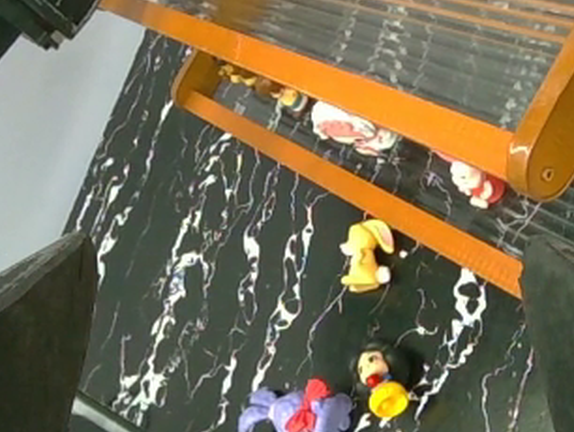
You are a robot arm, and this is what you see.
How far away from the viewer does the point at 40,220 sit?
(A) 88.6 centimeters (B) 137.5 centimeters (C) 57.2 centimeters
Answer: A
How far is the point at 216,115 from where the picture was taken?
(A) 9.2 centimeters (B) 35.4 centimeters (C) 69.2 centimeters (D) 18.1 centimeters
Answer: C
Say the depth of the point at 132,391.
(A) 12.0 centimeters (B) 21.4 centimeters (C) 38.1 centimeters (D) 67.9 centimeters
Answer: D
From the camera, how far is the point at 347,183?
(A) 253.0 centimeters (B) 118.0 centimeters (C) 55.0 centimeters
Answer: C
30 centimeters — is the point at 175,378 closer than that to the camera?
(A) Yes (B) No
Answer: B
